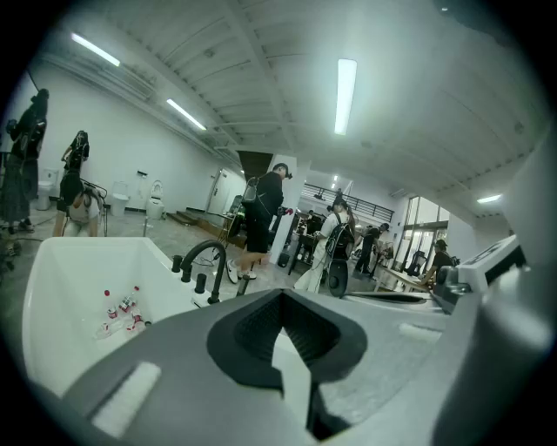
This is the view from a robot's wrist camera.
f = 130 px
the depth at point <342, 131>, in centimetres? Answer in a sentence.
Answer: Point <342, 131> appears at a camera distance of 167.1 centimetres.
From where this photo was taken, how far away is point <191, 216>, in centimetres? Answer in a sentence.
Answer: Looking through the camera, point <191, 216> is about 368.2 centimetres away.
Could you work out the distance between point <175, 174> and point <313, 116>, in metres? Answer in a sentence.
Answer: A string stretched from point <175, 174> to point <313, 116> would measure 4.091 metres.
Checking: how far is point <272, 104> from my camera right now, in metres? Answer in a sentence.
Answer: From the viewpoint of this photo, point <272, 104> is 1.674 metres away.
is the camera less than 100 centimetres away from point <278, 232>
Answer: No
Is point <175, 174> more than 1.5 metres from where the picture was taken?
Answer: Yes
